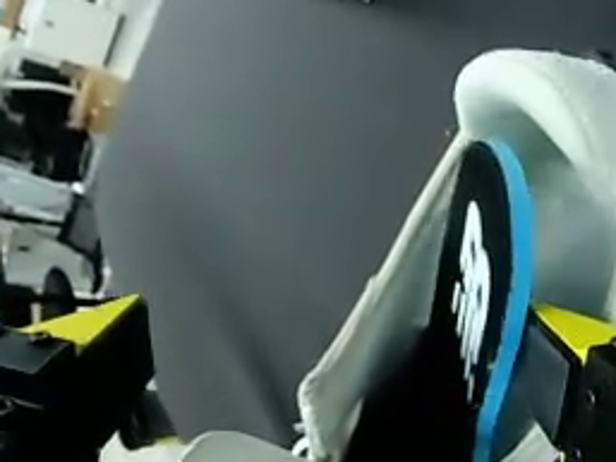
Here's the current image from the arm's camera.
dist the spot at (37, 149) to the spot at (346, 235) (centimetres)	424.9
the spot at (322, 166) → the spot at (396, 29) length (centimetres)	9.7
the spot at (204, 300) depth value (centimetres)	41.8
